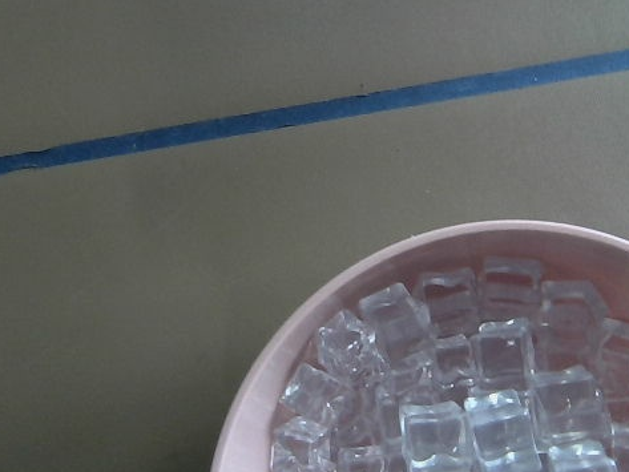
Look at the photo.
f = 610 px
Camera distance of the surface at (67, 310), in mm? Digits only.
314
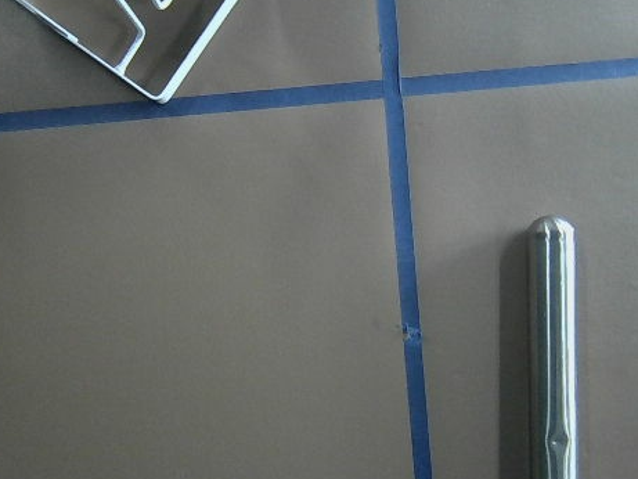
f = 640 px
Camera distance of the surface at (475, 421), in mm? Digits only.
356
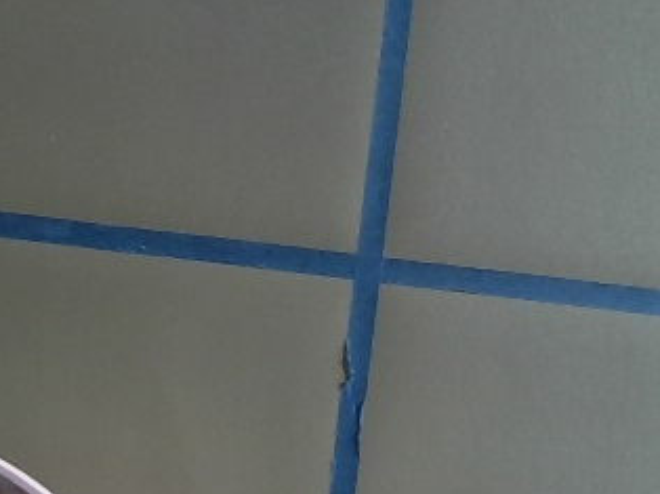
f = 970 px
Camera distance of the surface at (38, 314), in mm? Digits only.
366
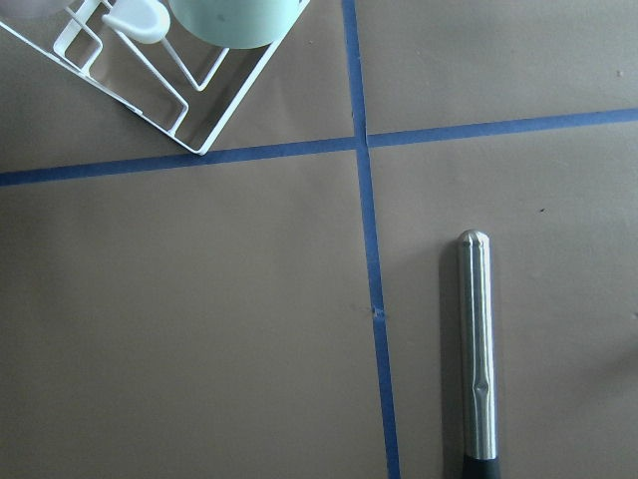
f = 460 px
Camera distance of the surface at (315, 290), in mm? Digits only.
361
